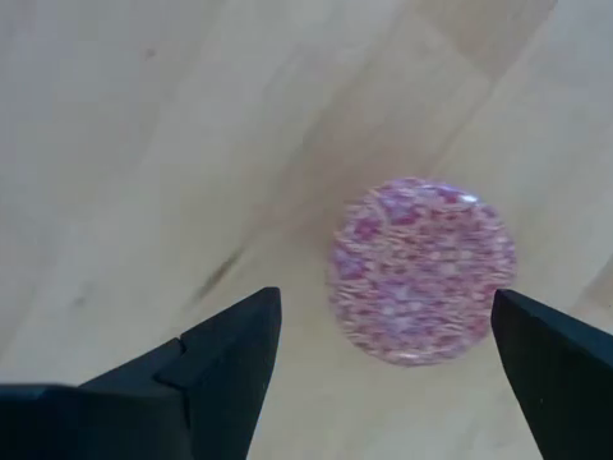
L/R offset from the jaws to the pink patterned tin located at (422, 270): right 1.2 cm
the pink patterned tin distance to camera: 12.5 cm
